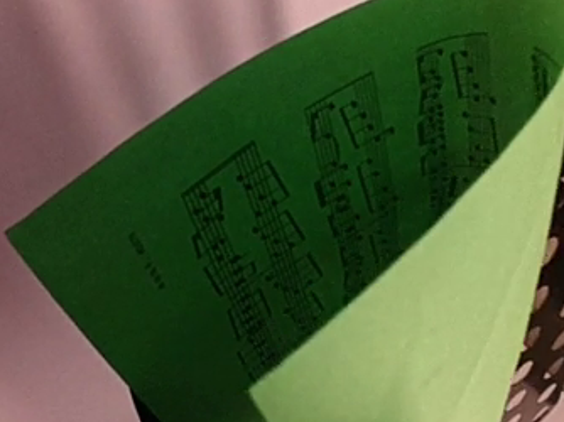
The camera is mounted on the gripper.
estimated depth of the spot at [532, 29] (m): 0.140
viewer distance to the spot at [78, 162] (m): 0.503
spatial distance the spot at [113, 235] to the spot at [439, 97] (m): 0.105
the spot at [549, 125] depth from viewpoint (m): 0.095
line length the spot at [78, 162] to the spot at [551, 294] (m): 0.405
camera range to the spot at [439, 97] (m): 0.171
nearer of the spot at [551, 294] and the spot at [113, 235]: spot at [113, 235]
